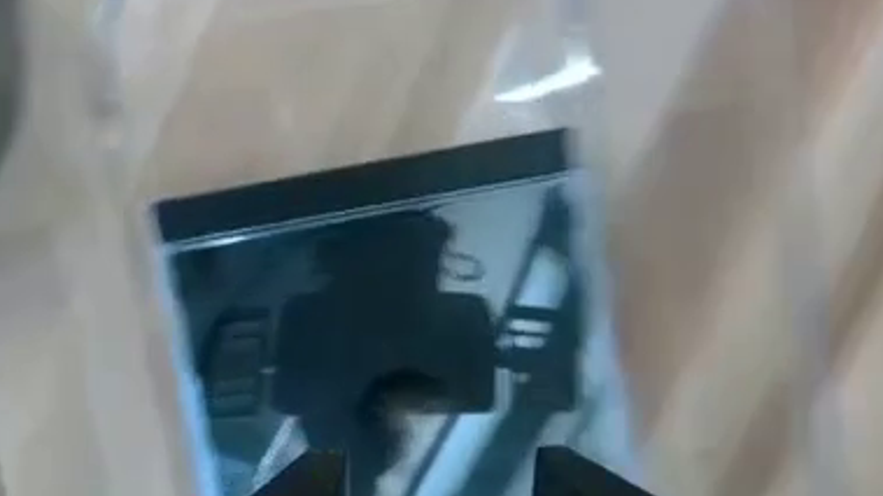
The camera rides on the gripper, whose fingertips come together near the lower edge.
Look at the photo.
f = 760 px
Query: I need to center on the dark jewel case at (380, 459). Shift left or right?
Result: left
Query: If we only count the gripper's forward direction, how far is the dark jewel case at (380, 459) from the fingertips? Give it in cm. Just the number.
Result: 10.8
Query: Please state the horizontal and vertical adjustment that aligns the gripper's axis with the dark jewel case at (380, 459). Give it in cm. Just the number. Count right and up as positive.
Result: (-1.3, -5.4)
